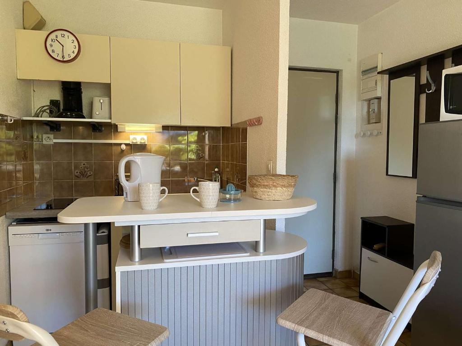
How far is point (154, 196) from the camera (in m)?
1.469
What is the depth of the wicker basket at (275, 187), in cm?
178.5
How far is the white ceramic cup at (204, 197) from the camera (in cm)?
154.1
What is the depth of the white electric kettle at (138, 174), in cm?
165.1
